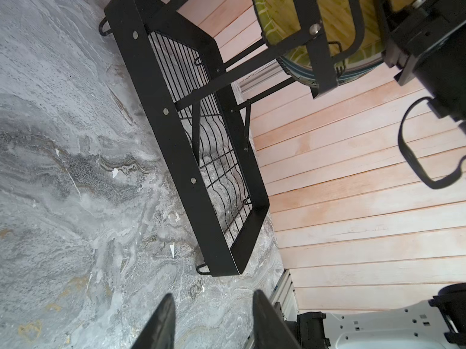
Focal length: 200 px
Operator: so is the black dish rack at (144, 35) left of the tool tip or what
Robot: yes
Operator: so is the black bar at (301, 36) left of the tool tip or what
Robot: no
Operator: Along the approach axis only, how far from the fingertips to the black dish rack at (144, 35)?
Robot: 24.7 centimeters
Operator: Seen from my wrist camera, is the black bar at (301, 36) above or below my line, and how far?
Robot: up: 12.1 centimeters
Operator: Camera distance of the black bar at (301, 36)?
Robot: 19.4 centimeters
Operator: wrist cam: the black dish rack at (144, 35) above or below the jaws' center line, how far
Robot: up: 13.2 centimeters
